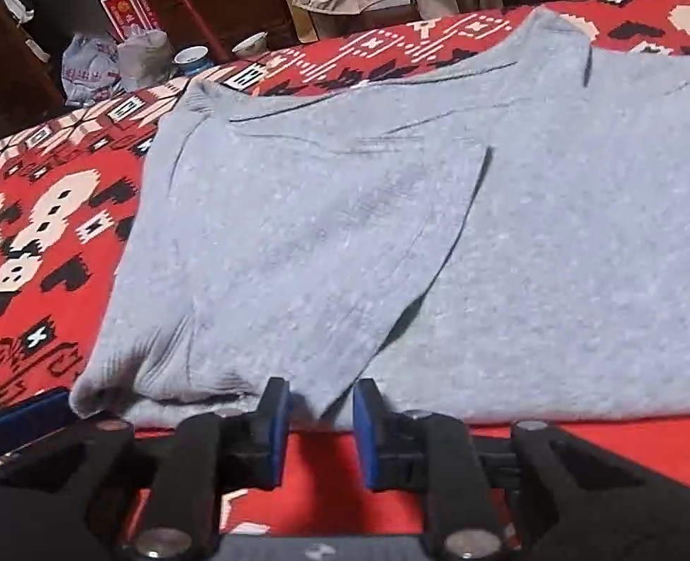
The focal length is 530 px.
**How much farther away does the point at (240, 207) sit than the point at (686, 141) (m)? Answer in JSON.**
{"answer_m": 0.058}

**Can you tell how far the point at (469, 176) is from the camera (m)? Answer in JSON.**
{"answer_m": 0.230}

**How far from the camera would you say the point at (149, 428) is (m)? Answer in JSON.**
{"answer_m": 0.202}

